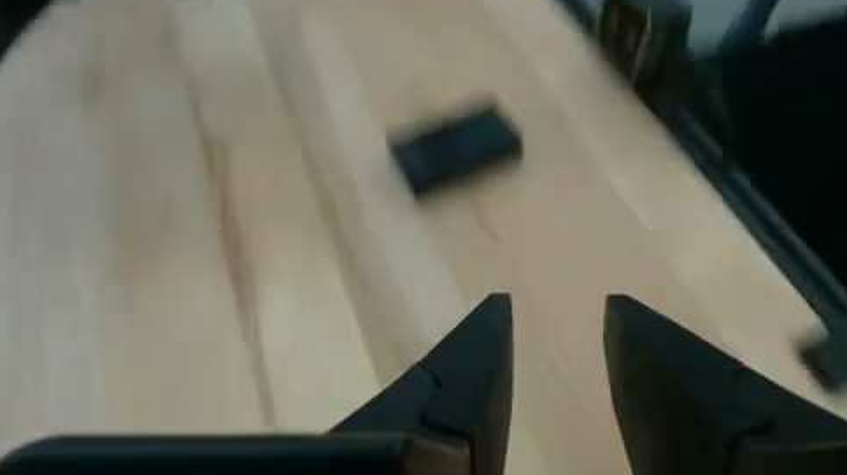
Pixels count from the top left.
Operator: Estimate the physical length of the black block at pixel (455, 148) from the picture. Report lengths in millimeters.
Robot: 62 millimeters
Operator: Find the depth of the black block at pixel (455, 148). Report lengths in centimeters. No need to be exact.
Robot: 28 centimeters
